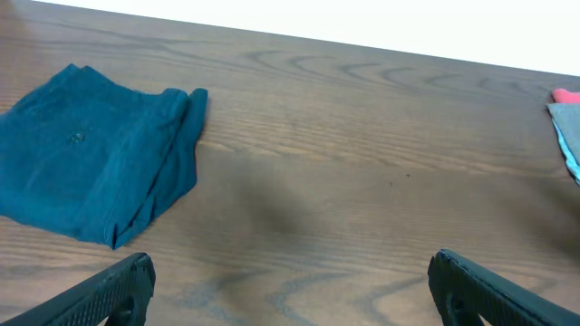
Which is closer: the spot at 37,166, the spot at 396,83? Use a full sentence.

Of the spot at 37,166 and the spot at 396,83, the one in front from the camera's view is the spot at 37,166.

Which is closer: the spot at 299,155, the spot at 251,293? Use a full sentence.

Of the spot at 299,155 and the spot at 251,293, the one in front from the camera's view is the spot at 251,293.

Which is closer: the spot at 230,263, the spot at 262,104? Use a full sentence.

Of the spot at 230,263 and the spot at 262,104, the one in front from the camera's view is the spot at 230,263.

please estimate depth for the spot at 520,267
Use a full sentence.

From where the picture was taken, the spot at 520,267 is about 42 cm away.

distance the spot at 520,267 and the spot at 299,155
Use a full sentence.

distance from the spot at 520,267 to the spot at 299,155 is roughly 36 cm

Find the real distance, not the image one, between the spot at 396,83 and the spot at 251,293. Use a full sentence.

A straight line from the spot at 396,83 to the spot at 251,293 would be 51 cm long.

